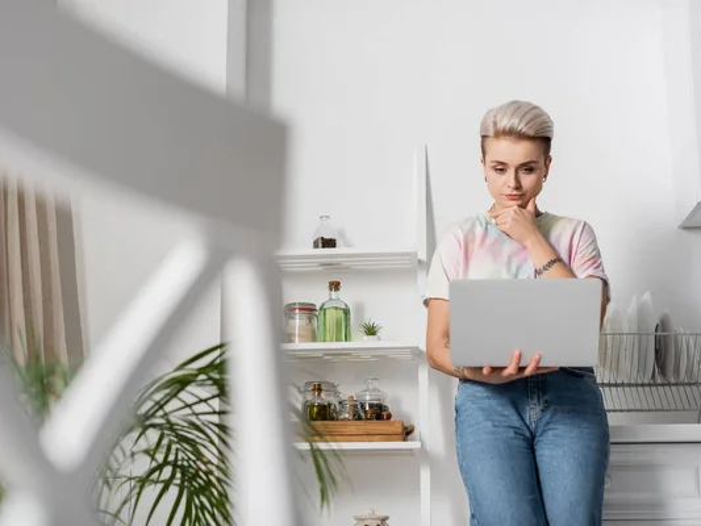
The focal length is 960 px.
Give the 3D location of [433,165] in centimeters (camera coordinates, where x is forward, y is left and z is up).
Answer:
(273, -24, 28)

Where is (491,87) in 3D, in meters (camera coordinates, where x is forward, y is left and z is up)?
(2.78, -0.41, 0.51)

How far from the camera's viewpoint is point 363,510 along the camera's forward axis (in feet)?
8.39

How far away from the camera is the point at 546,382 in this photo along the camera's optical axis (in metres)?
1.78

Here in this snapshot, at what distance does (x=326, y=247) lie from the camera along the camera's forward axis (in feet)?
8.47

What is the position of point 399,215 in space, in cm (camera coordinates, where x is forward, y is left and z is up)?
(272, -14, 14)

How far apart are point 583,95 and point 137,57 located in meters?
2.65

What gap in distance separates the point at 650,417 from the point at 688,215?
0.54m

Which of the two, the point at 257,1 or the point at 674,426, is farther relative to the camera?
the point at 257,1

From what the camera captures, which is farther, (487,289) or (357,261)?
(357,261)

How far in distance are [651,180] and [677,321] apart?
15.8 inches

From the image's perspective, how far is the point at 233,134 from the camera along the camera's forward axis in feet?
0.85

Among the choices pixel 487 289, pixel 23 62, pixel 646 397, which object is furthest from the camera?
pixel 646 397

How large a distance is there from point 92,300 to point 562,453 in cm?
160

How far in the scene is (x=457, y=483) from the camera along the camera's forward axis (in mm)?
2543

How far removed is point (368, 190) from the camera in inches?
108

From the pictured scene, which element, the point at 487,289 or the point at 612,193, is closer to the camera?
the point at 487,289

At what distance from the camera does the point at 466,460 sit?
1.79 meters

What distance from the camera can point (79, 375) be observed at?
0.22 m

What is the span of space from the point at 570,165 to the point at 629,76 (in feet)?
1.05

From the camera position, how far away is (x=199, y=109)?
252mm

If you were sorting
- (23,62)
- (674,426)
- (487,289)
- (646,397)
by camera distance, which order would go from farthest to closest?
(646,397)
(674,426)
(487,289)
(23,62)

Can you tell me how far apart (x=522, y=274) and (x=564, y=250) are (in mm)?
108
